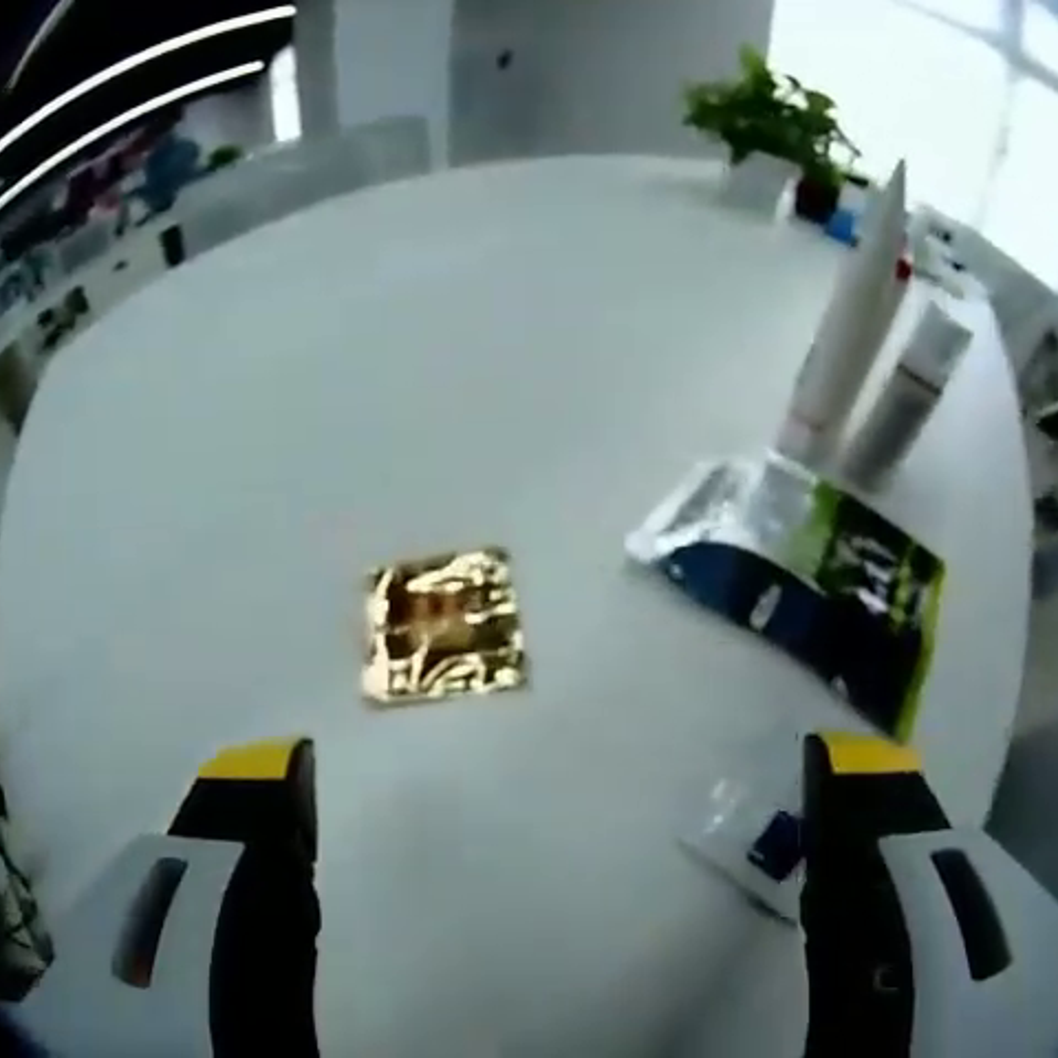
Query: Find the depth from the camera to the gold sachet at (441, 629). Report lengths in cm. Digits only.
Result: 17.9
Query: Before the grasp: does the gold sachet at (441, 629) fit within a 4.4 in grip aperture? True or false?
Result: true
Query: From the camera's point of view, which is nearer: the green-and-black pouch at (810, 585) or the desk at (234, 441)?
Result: green-and-black pouch
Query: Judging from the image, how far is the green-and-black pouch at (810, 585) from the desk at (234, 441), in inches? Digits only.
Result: 13.1
